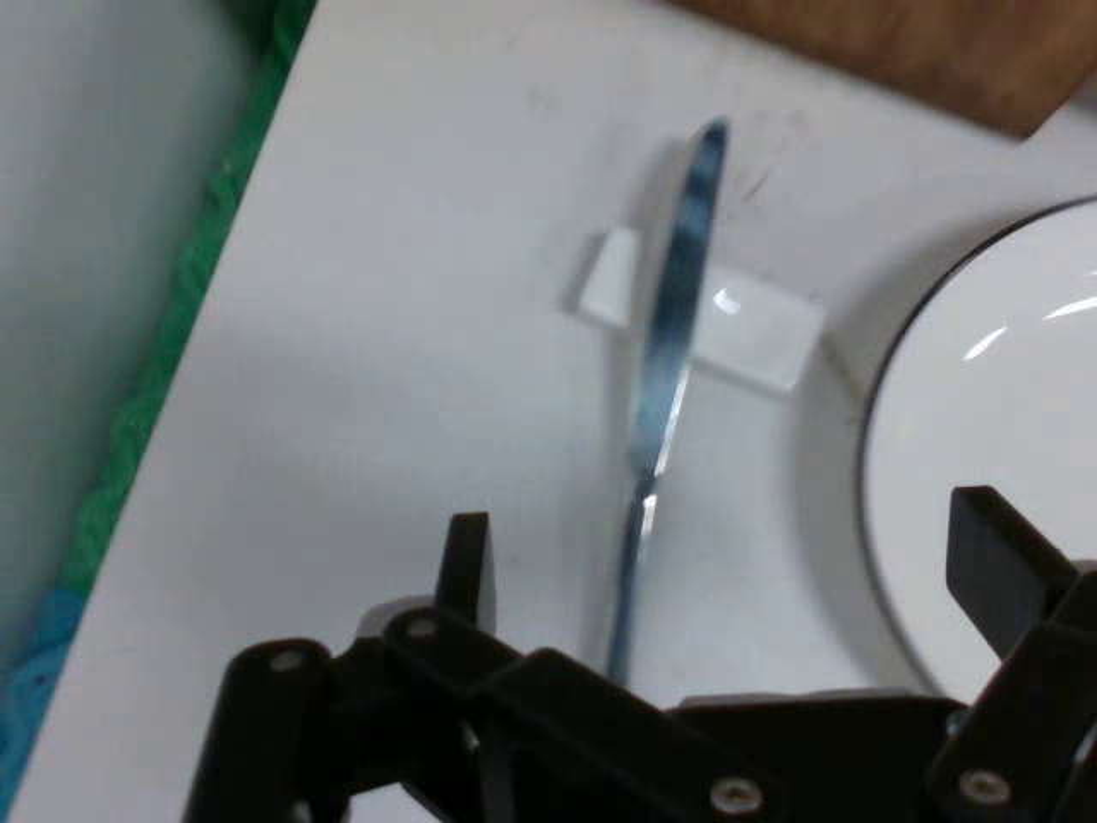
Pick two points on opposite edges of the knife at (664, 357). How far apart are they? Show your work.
Real span ~ 16.9 cm
Endpoints: (611, 627), (712, 122)
Apparent span = sqrt((712 - 611)**2 + (627 - 122)**2) = 515 px
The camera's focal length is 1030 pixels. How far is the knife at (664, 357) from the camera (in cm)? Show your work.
Distance from the camera = focal length * real span / apparent span = 1030 * 16.9 / 515 = 33.8 cm
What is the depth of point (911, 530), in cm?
31.1
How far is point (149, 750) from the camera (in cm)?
33.3
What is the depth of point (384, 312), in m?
0.351
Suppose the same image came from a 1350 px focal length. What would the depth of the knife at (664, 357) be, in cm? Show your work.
Distance from the camera = focal length * real span / apparent span = 1350 * 16.9 / 515 = 44.3 cm
